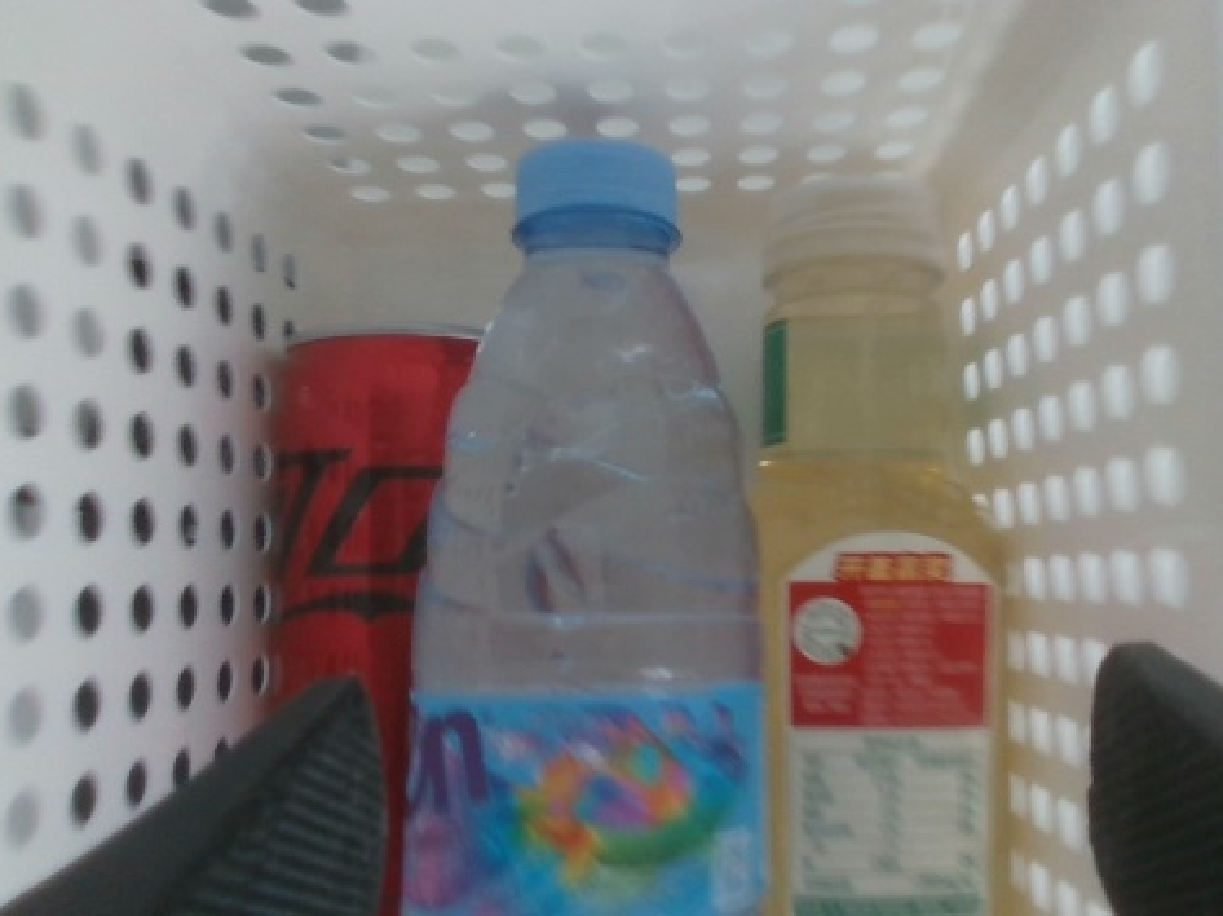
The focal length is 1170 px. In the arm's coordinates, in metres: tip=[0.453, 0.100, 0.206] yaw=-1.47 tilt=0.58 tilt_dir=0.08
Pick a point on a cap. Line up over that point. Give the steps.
Cap: pixel (867, 216)
Where the gripper would land: (742, 714)
Offset right in the picture ≈ 0.033 m
Offset up in the picture ≈ 0.106 m
Picture right, in the arm's axes = (cos(yaw), sin(yaw)) = (cos(-1.47), sin(-1.47)) = (0.101, -0.995)
Picture up, in the arm's axes = (-sin(yaw), cos(yaw)) = (0.995, 0.101)
Move = offset right × picture right + offset up × picture up = 0.033 × (0.101, -0.995) + 0.106 × (0.995, 0.101) = (0.109, -0.022) m
Goal = tip + move = (0.453, 0.100) + (0.109, -0.022) = (0.562, 0.078) m
Length of the move = √(0.109² + (-0.022)²) = 0.111 m
Lined up already (within 0.02 m)? 0.111 ≥ 0.02, so no
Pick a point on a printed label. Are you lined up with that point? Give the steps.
Printed label: pixel (585, 795)
Where the gripper would land: (742, 714)
Offset right in the picture ≈ -0.026 m
Offset up in the picture ≈ -0.011 m
Picture right, in the arm's axes = (cos(yaw), sin(yaw)) = (cos(-1.47), sin(-1.47)) = (0.101, -0.995)
Picture up, in the arm's axes = (-sin(yaw), cos(yaw)) = (0.995, 0.101)
Move = offset right × picture right + offset up × picture up = -0.026 × (0.101, -0.995) + (-0.011) × (0.995, 0.101) = (-0.014, 0.025) m
Goal = tip + move = (0.453, 0.100) + (-0.014, 0.025) = (0.439, 0.125) m
Length of the move = √((-0.014)² + 0.025²) = 0.029 m
Lined up (within 0.02 m)? 0.029 ≥ 0.02, so no
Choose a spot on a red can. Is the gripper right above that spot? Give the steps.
Red can: pixel (373, 381)
Where the gripper would land: (742, 714)
Offset right in the picture ≈ -0.077 m
Offset up in the picture ≈ 0.074 m
Picture right, in the arm's axes = (cos(yaw), sin(yaw)) = (cos(-1.47), sin(-1.47)) = (0.101, -0.995)
Picture up, in the arm's axes = (-sin(yaw), cos(yaw)) = (0.995, 0.101)
Move = offset right × picture right + offset up × picture up = -0.077 × (0.101, -0.995) + 0.074 × (0.995, 0.101) = (0.066, 0.084) m
Goal = tip + move = (0.453, 0.100) + (0.066, 0.084) = (0.519, 0.184) m
Length of the move = √(0.066² + 0.084²) = 0.107 m
Lined up (within 0.02 m)? 0.107 ≥ 0.02, so no
